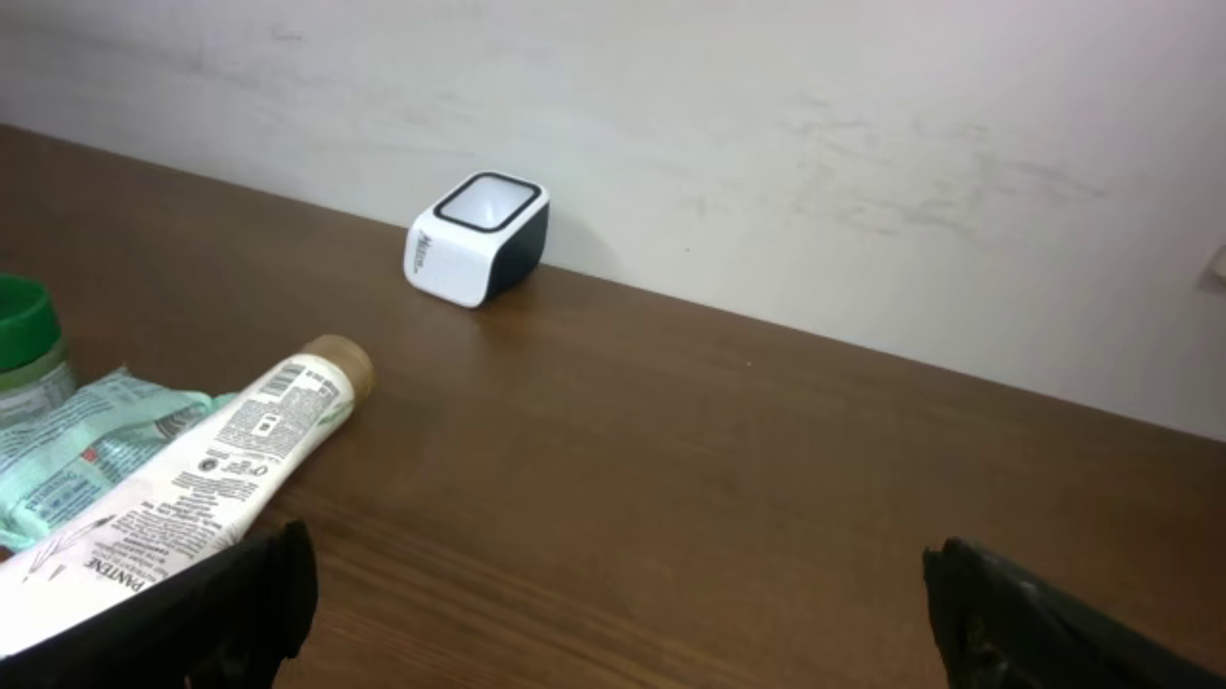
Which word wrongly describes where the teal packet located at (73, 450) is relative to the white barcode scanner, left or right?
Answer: right
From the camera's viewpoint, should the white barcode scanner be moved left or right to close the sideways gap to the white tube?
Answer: left
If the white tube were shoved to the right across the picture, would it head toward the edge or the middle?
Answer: the middle
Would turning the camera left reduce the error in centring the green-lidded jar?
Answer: yes
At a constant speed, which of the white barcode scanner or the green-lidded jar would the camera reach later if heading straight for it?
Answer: the white barcode scanner
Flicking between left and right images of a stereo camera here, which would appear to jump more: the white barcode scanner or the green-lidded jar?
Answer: the green-lidded jar
